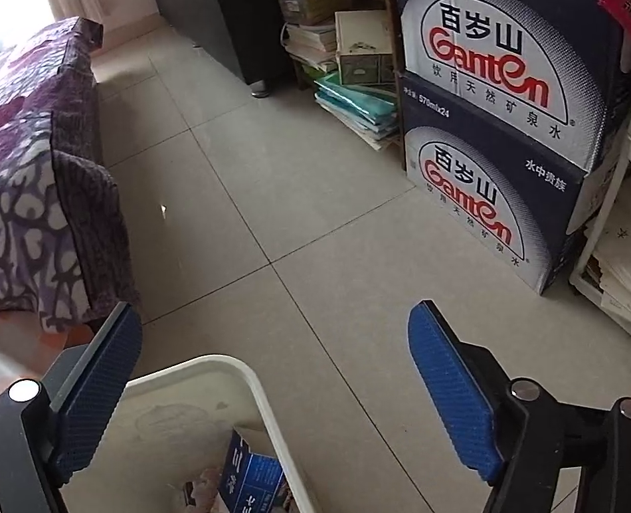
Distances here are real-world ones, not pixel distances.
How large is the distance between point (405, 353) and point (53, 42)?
49.19 inches

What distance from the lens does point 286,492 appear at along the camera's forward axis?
412 mm

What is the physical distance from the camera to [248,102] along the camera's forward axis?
112.1 centimetres

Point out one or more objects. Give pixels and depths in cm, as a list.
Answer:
- blue carton (250,490): 35.6 cm

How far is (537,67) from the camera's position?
0.387m

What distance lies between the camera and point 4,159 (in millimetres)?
442

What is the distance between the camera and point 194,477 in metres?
0.465

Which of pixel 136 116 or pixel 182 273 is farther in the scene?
pixel 136 116

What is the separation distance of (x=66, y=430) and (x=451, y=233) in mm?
694

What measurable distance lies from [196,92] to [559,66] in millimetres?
1165

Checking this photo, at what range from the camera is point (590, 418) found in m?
0.072

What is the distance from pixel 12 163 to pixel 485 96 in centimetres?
65.6

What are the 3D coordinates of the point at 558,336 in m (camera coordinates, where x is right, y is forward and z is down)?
(0.363, 0.529, 0.130)

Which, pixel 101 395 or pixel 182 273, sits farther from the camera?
pixel 182 273

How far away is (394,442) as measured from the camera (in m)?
0.490

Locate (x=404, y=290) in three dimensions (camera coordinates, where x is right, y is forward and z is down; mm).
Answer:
(141, 639, 55)

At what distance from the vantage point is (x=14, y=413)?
6.1 cm

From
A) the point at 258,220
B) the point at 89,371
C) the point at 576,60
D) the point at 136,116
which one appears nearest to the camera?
the point at 89,371
